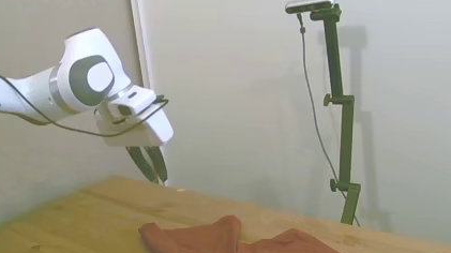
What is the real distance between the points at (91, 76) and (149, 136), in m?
0.172
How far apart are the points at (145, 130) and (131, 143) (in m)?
0.072
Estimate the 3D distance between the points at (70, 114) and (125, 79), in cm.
12.9
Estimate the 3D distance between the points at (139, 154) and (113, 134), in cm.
7.3
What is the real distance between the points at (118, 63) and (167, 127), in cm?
15.3
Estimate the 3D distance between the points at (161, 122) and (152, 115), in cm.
2.2
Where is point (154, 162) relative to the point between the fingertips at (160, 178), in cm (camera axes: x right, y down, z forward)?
-0.9, -3.8, -4.4
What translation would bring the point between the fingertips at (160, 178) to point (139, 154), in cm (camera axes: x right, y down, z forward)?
-4.3, -5.2, -1.8
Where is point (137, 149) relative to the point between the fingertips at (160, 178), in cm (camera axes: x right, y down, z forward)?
-4.7, -6.4, -2.1
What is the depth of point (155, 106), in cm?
81.4
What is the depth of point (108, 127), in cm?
91.4
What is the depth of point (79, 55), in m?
0.748
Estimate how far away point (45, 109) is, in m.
0.763
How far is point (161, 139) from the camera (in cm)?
81.0
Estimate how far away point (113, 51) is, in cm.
81.0
